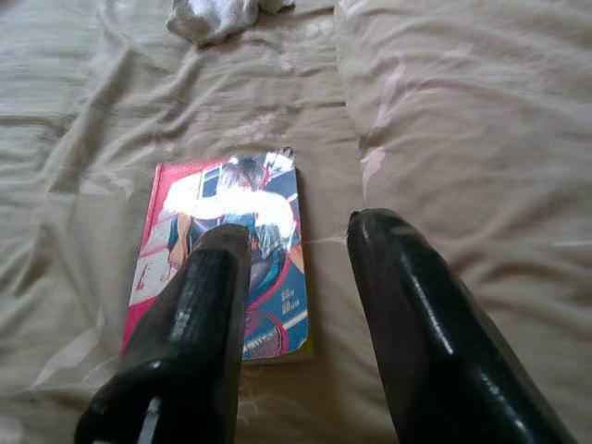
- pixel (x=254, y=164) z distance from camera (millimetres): 369
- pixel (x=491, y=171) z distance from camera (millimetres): 242
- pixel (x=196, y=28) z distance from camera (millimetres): 497
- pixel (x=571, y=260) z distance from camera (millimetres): 201
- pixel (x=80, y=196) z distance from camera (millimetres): 359
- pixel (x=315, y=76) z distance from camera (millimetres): 460
